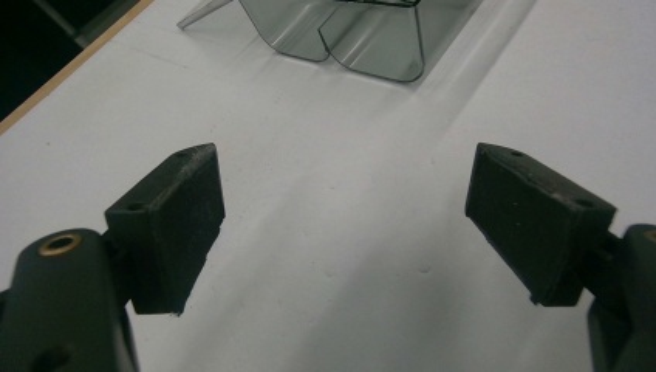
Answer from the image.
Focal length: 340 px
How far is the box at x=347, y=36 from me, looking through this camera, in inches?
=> 7.4 inches.
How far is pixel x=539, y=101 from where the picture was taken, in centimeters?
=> 14.2 centimeters.
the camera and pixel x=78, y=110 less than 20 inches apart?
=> Yes.
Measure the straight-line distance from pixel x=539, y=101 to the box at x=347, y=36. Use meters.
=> 0.104 meters.
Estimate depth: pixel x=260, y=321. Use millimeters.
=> 134 millimeters.
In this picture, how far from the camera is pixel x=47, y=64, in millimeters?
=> 1281 millimeters.
